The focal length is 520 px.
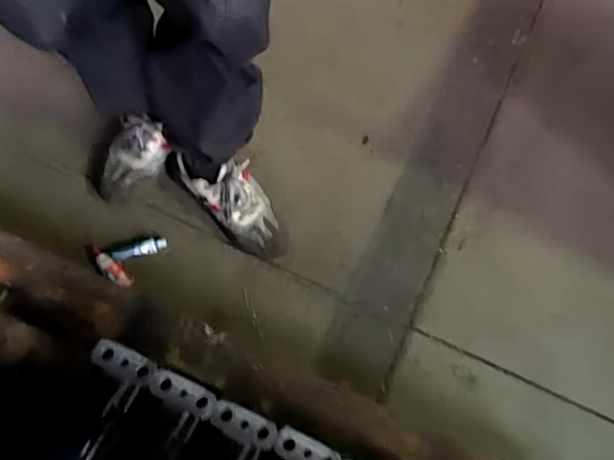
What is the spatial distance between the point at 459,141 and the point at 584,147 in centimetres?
25.9

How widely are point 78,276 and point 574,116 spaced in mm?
959

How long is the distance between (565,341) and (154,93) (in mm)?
750

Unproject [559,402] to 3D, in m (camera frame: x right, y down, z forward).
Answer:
(0.402, 0.275, 0.818)

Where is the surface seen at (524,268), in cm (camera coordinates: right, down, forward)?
(37.5, 6.7, 88.9)

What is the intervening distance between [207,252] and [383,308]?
307mm

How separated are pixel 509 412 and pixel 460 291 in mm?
202

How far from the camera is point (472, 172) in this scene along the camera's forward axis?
3.077ft

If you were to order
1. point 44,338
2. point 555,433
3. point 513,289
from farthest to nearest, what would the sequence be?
point 513,289
point 555,433
point 44,338

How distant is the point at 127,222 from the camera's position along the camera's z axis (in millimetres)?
855

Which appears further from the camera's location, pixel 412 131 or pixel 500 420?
pixel 412 131

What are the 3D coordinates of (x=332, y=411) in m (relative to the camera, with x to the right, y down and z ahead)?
(0.033, 0.241, 0.681)

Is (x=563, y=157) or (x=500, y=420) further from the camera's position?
(x=563, y=157)

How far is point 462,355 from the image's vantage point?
833 millimetres

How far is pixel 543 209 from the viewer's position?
93.2 centimetres

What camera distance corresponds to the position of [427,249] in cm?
89.3

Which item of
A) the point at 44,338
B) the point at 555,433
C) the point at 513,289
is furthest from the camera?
the point at 513,289

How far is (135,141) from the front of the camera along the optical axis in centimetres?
83.2

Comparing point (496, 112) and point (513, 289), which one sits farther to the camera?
point (496, 112)

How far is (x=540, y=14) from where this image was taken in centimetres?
109.4

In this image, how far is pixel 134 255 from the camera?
0.827 m

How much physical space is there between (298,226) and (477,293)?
1.060 feet

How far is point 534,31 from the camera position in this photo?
107.8 cm
